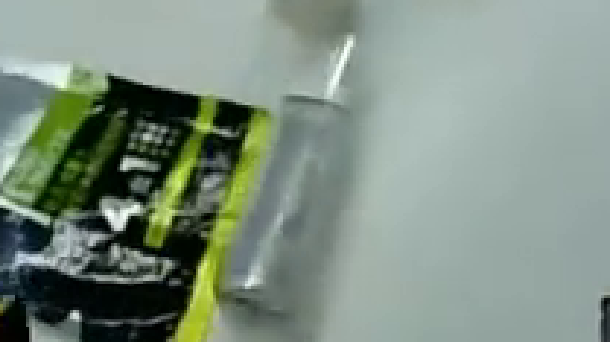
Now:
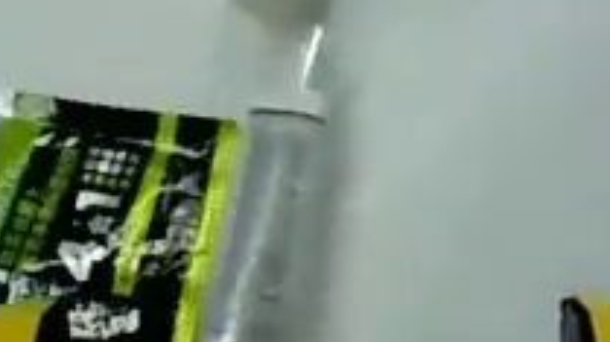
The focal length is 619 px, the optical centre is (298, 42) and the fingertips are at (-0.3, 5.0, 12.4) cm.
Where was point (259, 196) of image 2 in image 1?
[286, 174]
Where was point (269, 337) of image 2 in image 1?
[287, 288]
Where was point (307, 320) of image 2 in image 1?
[321, 277]
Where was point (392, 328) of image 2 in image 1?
[405, 298]
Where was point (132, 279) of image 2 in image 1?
[163, 233]
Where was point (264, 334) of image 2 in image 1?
[283, 285]
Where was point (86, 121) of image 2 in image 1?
[134, 98]
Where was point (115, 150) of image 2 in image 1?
[158, 124]
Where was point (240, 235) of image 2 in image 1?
[266, 204]
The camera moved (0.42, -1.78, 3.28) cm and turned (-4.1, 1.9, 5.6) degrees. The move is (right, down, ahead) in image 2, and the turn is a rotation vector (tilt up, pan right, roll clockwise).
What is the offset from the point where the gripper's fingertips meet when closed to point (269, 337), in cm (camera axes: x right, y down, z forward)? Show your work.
Match in image 1: (287, 288)
Lens distortion: too large to triangulate
Depth by eye ~ 15.2 cm
Right of the camera ~ -0.8 cm
Down from the camera ~ 7.9 cm
From the fingertips = (right, down, depth) - fingertips = (-0.8, 7.9, 15.2) - (-0.3, 5.0, 12.4) = (-0.5, 2.9, 2.8) cm
Between the fingers? no
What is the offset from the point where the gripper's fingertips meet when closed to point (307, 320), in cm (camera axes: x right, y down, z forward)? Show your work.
Match in image 1: (321, 277)
Lens distortion: noticeable, but triangulation still works here
Without the rotation = (321, 277) rotated by (4.1, -1.9, -5.6) degrees = (320, 225)
Shift in y = 225 - 320 = -95 px
Pixels from centre = 225 - 42 = 183 px
Depth = (focal length * move down - pixels from centre * move ahead) / shift = (619 * (-1.78) - 183 * 3.28) / (-95) = (-1101.82 - 600.24) / (-95) = -1702.06 / (-95) = 17.9 cm
Right of the camera ~ 0.3 cm
Down from the camera ~ 8.6 cm
From the fingertips = (right, down, depth) - fingertips = (0.3, 8.6, 17.9) - (-0.3, 5.0, 12.4) = (0.6, 3.6, 5.5) cm
Between the fingers? no
